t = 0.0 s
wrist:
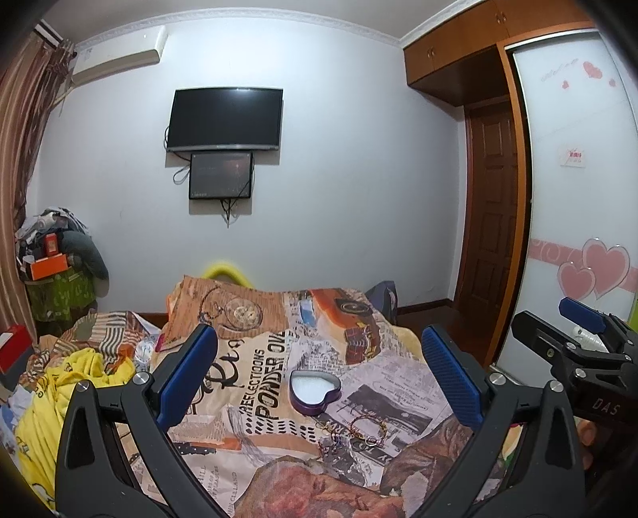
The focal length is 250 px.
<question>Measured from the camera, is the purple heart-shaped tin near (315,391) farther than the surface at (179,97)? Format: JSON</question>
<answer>{"result": false}</answer>
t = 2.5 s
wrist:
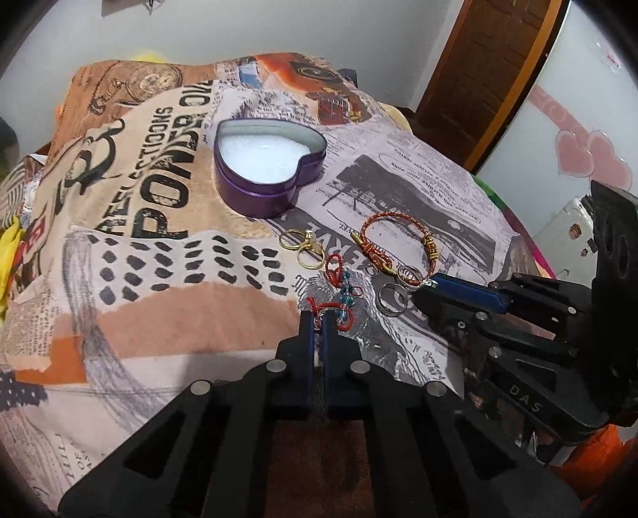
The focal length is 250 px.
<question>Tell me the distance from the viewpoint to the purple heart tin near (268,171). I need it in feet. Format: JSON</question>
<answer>{"result_ft": 0.6}</answer>
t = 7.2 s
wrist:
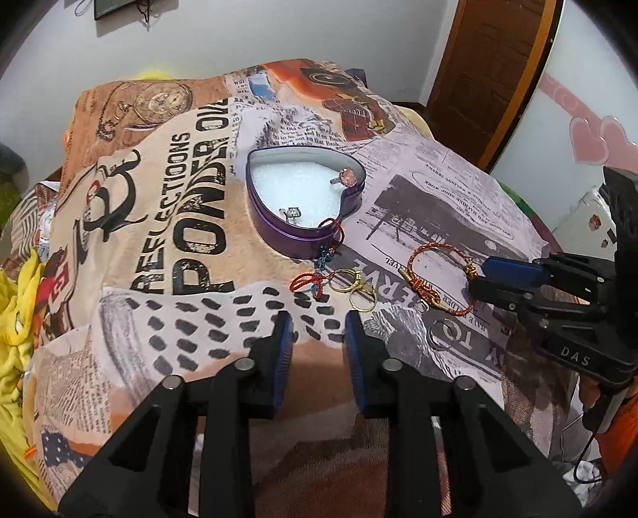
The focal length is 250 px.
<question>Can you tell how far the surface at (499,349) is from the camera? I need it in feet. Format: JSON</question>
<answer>{"result_ft": 0.5}</answer>
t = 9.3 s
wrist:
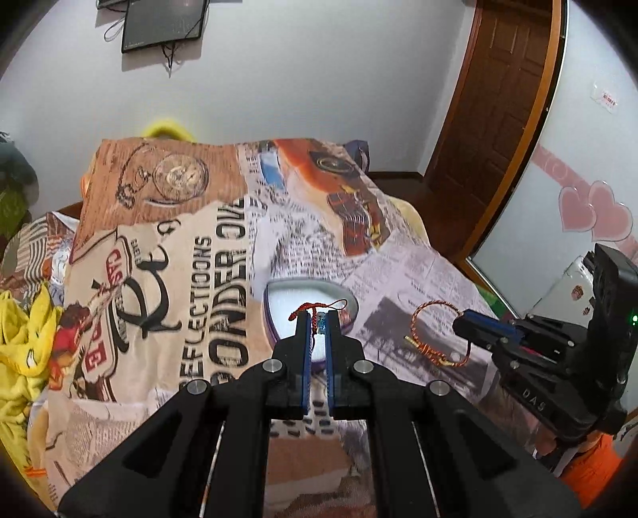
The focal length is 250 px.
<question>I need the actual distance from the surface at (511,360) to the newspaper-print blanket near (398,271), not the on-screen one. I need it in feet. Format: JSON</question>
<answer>{"result_ft": 0.8}</answer>
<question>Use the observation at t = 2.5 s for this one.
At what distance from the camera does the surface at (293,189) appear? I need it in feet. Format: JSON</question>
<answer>{"result_ft": 0.6}</answer>
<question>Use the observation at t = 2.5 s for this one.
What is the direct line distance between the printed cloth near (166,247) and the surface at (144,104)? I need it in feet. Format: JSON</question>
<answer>{"result_ft": 0.8}</answer>
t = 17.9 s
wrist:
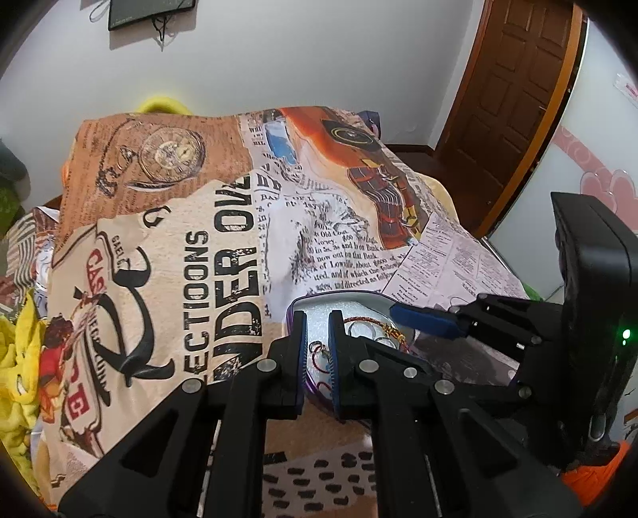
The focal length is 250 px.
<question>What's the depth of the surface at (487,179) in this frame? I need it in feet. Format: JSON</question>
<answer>{"result_ft": 5.0}</answer>
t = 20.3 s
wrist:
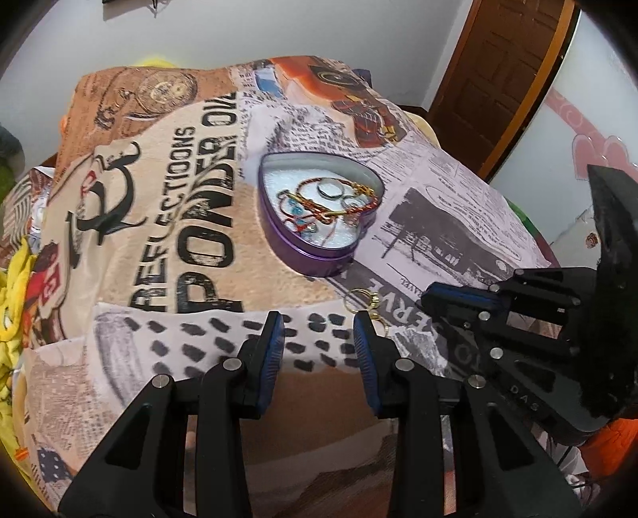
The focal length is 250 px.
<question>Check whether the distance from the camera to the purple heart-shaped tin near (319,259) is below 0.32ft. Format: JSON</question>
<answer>{"result": false}</answer>
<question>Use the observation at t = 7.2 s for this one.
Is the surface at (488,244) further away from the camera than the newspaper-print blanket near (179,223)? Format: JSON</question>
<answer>{"result": true}</answer>
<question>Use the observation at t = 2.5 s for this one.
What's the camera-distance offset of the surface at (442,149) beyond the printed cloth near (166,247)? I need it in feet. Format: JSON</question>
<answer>{"result_ft": 5.3}</answer>
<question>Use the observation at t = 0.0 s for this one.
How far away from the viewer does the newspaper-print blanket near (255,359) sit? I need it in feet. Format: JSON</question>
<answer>{"result_ft": 1.7}</answer>
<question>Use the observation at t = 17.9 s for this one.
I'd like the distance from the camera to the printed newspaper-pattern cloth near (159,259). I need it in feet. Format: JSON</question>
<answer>{"result_ft": 0.6}</answer>
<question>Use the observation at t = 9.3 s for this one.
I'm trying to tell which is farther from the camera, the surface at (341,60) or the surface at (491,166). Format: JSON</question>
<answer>{"result": "surface at (491,166)"}</answer>
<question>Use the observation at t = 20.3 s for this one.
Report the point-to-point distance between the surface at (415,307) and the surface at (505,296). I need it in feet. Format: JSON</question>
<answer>{"result_ft": 0.2}</answer>
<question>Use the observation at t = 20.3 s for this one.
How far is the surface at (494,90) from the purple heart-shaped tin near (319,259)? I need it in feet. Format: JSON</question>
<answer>{"result_ft": 6.6}</answer>
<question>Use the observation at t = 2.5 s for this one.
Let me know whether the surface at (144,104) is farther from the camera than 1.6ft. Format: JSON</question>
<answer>{"result": false}</answer>
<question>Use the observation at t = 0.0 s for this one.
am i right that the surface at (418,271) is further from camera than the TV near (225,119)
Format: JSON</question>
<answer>{"result": true}</answer>
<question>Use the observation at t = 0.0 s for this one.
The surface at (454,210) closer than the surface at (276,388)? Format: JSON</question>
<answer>{"result": false}</answer>
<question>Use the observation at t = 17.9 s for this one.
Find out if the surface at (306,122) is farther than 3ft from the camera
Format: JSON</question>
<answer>{"result": false}</answer>
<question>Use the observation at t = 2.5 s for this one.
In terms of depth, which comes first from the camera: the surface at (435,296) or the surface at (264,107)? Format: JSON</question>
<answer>{"result": "surface at (435,296)"}</answer>
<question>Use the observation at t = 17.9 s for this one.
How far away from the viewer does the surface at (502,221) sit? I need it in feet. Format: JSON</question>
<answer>{"result_ft": 3.3}</answer>
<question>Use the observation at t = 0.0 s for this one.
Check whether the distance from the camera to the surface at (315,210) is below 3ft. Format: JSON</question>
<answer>{"result": false}</answer>
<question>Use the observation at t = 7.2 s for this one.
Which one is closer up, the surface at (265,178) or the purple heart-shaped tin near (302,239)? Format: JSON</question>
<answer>{"result": "purple heart-shaped tin near (302,239)"}</answer>
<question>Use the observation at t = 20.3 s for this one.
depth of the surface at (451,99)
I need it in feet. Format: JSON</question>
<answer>{"result_ft": 4.9}</answer>
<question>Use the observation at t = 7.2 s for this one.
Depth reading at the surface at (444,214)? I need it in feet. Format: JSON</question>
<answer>{"result_ft": 0.7}</answer>
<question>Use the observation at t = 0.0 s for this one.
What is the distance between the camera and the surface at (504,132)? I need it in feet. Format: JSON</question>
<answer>{"result_ft": 4.7}</answer>
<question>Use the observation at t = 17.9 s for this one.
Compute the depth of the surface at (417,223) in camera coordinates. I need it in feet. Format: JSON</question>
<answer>{"result_ft": 1.1}</answer>
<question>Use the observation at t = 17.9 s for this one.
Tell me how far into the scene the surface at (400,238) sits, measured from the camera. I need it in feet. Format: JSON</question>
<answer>{"result_ft": 1.0}</answer>
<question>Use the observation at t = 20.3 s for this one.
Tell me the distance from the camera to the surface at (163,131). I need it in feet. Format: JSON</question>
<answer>{"result_ft": 0.7}</answer>
